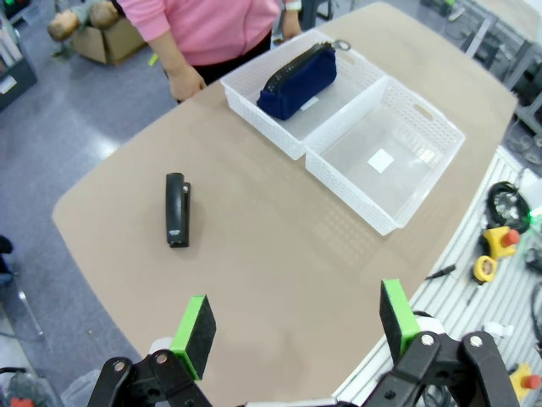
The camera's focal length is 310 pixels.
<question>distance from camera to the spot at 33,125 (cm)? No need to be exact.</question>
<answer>171 cm</answer>
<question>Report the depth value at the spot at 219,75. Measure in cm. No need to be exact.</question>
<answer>84 cm</answer>
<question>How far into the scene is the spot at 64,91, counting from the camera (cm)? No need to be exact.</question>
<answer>185 cm</answer>
